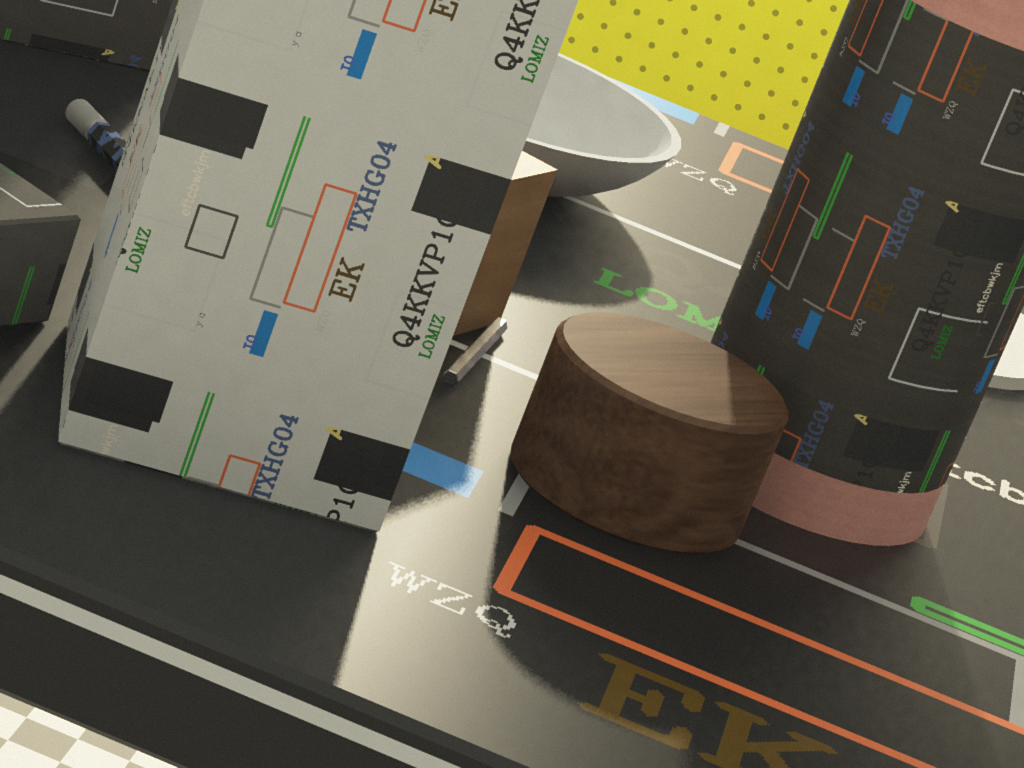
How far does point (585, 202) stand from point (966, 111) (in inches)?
9.14

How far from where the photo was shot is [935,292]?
771 millimetres

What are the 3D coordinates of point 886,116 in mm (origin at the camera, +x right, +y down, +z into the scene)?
(88, -63, 762)

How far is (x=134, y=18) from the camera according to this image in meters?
0.929

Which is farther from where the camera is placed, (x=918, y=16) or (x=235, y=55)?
(x=918, y=16)

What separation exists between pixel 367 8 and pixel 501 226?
0.565ft

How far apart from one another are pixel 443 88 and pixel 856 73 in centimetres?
14.2

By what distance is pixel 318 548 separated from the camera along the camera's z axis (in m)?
0.687

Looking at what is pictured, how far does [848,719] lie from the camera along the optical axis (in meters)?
0.702

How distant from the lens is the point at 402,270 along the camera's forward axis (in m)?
0.680

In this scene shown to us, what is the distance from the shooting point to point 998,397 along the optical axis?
3.082 feet

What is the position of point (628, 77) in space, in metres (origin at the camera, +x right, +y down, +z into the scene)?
(0.109, -0.287, 3.048)

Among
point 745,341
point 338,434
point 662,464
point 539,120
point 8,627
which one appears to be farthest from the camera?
point 539,120

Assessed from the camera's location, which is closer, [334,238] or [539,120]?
[334,238]

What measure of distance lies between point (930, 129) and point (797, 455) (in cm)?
8.7

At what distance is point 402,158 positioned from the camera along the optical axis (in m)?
0.670

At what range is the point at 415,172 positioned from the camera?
671mm

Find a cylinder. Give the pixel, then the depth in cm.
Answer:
(648, 433), 73.6 cm
